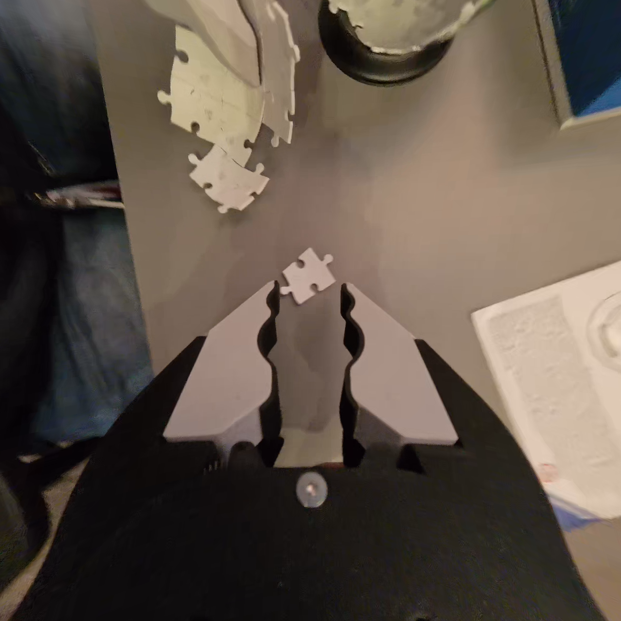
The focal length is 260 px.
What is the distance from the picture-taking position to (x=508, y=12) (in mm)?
175

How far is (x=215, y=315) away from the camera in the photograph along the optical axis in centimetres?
17.9

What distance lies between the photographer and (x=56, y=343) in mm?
208

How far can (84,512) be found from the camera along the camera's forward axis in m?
0.05

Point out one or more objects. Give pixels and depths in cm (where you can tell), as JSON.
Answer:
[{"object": "white booklet", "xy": [554, 386], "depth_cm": 17.0}, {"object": "grey table", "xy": [419, 208], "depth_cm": 17.6}, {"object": "black ring stand", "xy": [376, 67]}, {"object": "blue box", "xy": [591, 57], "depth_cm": 14.5}]

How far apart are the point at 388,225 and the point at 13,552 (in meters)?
0.26

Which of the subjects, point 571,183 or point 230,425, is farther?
point 571,183

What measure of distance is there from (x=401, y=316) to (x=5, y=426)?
0.982 feet

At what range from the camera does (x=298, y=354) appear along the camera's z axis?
17.7cm

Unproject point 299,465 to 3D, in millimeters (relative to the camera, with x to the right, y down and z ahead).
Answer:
(-8, 105, 176)

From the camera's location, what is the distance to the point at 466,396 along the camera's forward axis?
73 mm

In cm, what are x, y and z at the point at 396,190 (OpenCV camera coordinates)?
(5.8, -8.1, 17.7)

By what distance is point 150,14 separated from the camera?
0.600 ft

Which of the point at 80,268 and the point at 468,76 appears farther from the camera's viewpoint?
the point at 80,268

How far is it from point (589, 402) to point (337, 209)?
0.677 feet

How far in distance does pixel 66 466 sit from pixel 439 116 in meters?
0.52

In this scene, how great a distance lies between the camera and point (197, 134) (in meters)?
0.18

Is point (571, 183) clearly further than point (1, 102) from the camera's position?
No
